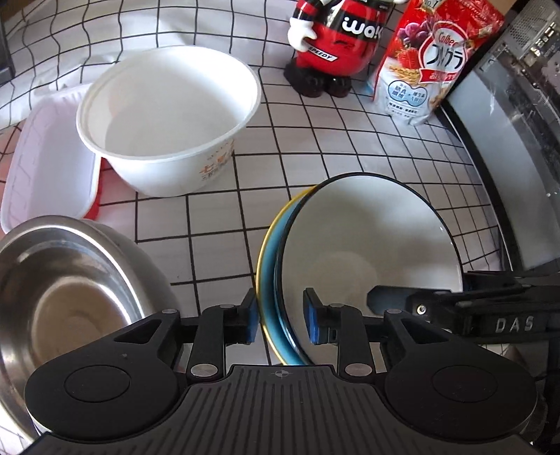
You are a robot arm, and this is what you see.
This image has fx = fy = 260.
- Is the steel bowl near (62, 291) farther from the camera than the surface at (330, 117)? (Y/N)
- N
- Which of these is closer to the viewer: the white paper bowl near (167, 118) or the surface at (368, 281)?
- the surface at (368, 281)
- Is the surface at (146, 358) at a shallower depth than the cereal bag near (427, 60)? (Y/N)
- Y
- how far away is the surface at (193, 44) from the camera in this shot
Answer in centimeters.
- approximately 23.9cm
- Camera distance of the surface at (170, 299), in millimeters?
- approximately 157mm
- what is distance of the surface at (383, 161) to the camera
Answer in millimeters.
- approximately 305mm
